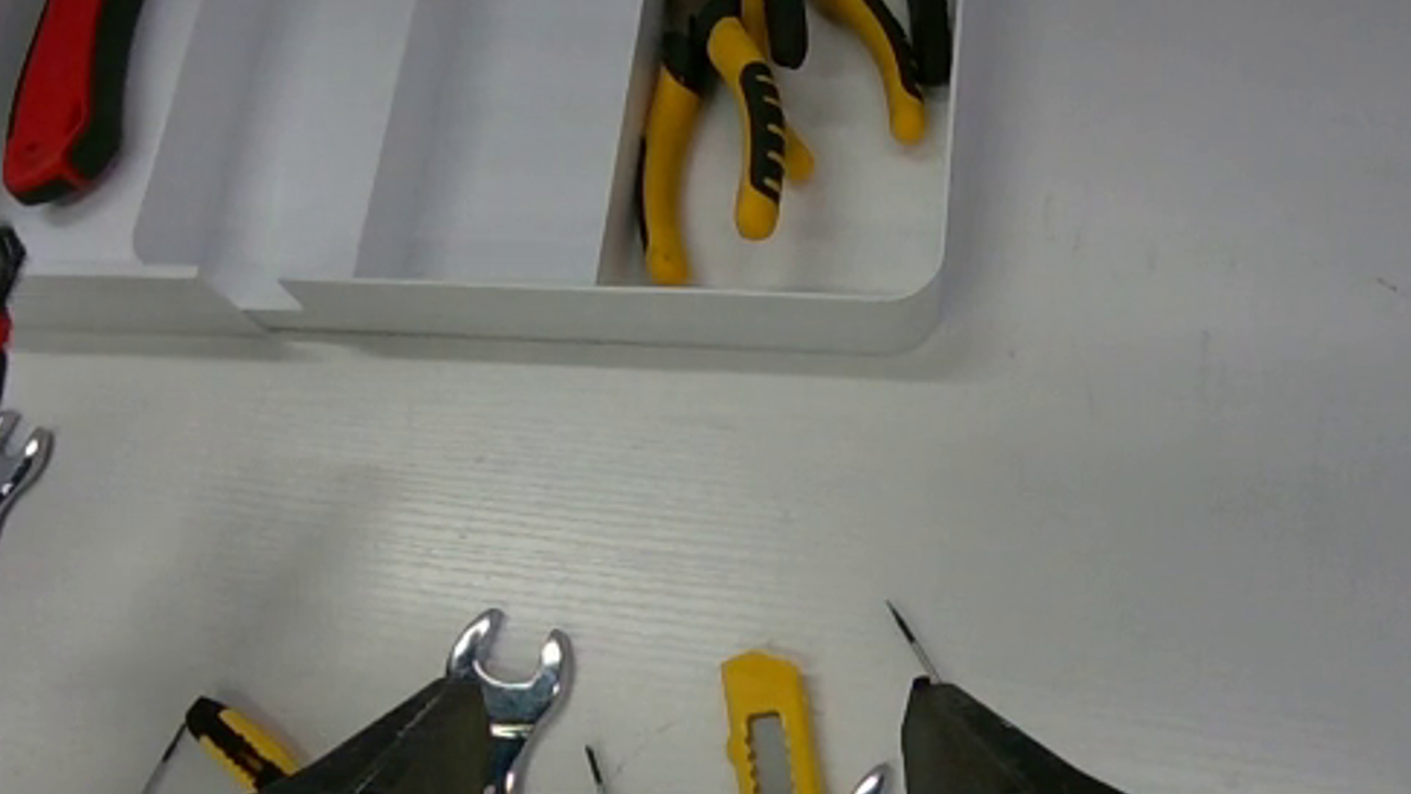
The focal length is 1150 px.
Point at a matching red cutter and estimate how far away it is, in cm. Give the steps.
Position in the image: (85, 33)
Edge pixels: (37, 23), (131, 43)
Apparent size = sqrt((131 - 37)^2 + (43 - 23)^2) = 96 px
True size: about 3.5 cm
Distance = focal length * true size / apparent size = 1150 * 3.5 / 96 = 41.9 cm
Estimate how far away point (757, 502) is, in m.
0.346
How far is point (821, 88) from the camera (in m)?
0.377
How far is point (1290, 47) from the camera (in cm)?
35.3
